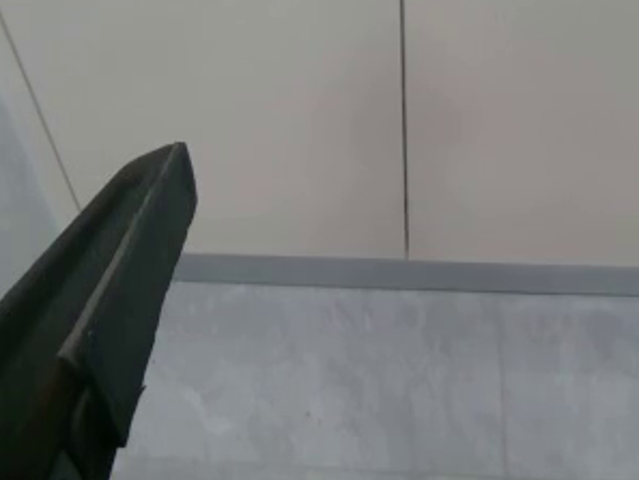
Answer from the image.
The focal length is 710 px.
The picture puts the surface at (351,229) at a depth of 90.8 centimetres.
The picture puts the surface at (183,405) at a depth of 93.9 centimetres.
The picture puts the surface at (315,267) at a depth of 101.8 centimetres.
The picture puts the surface at (584,280) at a depth of 97.7 centimetres.
The picture puts the surface at (371,123) at a depth of 78.7 centimetres.
